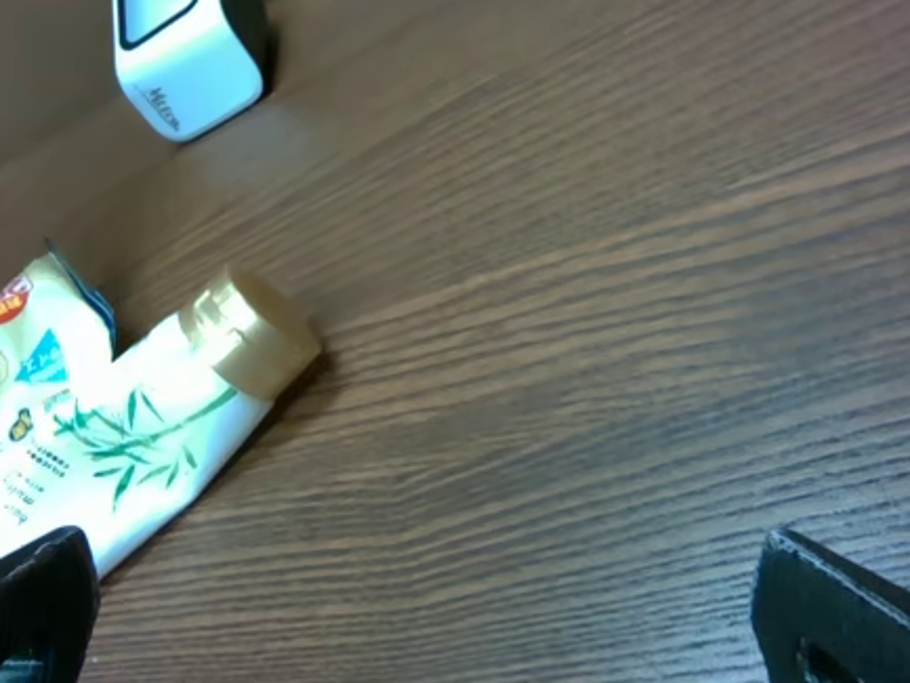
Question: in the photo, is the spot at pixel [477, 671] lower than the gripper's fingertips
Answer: yes

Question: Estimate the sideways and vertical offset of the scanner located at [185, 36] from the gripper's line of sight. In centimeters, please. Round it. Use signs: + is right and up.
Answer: -15, +5

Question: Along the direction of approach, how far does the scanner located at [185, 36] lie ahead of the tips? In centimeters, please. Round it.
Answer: 38

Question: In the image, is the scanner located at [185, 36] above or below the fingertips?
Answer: above

